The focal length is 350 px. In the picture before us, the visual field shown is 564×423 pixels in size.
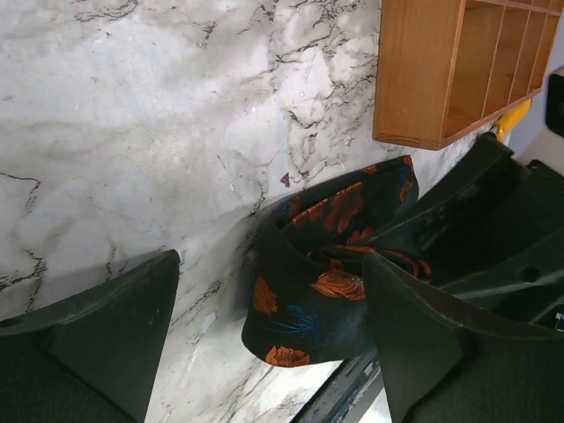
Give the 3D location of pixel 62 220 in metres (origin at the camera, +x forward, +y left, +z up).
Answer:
(0.115, 0.075, -0.002)

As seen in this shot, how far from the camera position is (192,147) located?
0.144m

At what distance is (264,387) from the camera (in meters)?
0.239

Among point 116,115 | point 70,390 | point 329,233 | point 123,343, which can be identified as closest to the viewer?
point 70,390

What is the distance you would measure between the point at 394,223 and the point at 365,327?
0.237 feet

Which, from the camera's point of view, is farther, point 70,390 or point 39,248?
point 39,248

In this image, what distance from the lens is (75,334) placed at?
0.076 meters

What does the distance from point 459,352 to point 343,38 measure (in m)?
0.184

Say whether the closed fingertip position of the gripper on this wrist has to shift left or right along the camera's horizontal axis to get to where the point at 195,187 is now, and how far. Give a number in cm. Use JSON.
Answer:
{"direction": "left", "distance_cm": 3.2}

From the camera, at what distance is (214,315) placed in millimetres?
182

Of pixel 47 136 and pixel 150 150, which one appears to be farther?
pixel 150 150

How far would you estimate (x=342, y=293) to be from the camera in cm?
16.3

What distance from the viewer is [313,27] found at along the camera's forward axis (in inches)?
6.94

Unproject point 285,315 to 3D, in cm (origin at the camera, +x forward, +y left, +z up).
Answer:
(16.6, -0.1, -4.8)

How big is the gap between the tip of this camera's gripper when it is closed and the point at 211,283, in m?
0.042

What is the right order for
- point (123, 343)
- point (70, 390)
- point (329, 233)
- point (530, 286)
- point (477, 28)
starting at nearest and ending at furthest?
point (70, 390) → point (123, 343) → point (530, 286) → point (329, 233) → point (477, 28)

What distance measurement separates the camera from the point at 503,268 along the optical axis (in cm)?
17.6

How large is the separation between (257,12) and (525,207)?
7.19 inches

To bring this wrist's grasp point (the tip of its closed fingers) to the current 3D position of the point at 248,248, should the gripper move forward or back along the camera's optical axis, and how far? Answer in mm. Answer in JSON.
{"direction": "forward", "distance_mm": 38}

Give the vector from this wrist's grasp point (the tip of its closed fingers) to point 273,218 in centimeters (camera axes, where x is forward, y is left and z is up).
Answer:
(3.8, -0.1, 1.8)

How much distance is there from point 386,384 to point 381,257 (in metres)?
0.045

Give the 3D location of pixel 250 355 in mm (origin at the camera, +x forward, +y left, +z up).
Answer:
(216, 21, -88)

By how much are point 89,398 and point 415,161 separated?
313mm

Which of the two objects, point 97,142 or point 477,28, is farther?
point 477,28

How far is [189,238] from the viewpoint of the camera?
156 millimetres

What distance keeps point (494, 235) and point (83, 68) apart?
0.751 feet

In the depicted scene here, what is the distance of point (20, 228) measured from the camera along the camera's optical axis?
0.350ft
